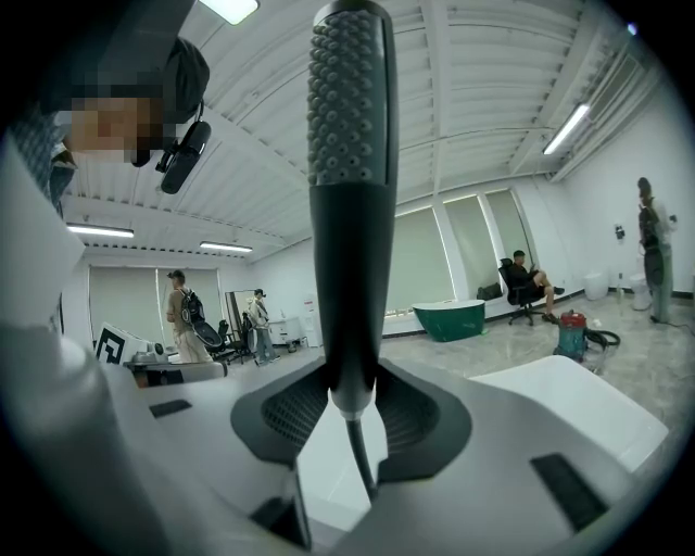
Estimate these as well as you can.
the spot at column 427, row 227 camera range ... 3.3 meters.
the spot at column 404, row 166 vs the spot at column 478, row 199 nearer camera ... The spot at column 404, row 166.
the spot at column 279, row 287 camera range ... 4.6 meters.
